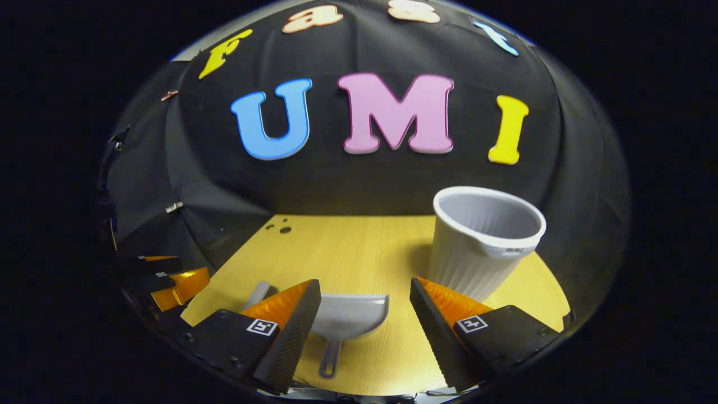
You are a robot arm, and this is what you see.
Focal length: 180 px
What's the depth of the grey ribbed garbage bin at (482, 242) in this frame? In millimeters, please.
Maybe 188 mm.
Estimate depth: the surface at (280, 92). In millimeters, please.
I'd say 407 mm.
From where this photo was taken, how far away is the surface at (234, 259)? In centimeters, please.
46.8 cm from the camera.
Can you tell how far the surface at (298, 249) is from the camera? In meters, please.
Depth: 0.535 m.
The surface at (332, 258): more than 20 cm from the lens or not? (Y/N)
Y
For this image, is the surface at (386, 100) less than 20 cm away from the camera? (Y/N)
N
